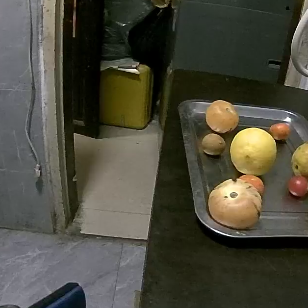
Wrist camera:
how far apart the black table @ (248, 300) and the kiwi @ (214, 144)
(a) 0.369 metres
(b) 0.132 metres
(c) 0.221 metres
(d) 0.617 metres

(c)

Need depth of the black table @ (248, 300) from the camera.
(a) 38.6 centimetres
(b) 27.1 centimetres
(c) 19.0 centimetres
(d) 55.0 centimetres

(b)

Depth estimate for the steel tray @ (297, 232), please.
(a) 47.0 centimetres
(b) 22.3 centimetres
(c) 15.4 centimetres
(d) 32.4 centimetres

(d)

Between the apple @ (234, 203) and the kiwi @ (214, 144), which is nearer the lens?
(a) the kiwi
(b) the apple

(b)

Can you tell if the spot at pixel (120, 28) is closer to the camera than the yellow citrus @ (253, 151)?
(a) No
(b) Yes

(a)

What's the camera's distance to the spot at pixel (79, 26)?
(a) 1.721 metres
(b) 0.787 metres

(a)

